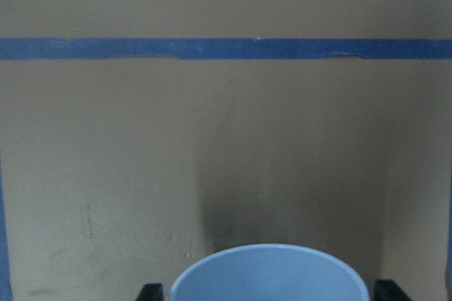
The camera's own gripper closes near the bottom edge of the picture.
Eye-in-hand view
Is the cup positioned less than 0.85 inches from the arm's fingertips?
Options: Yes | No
Yes

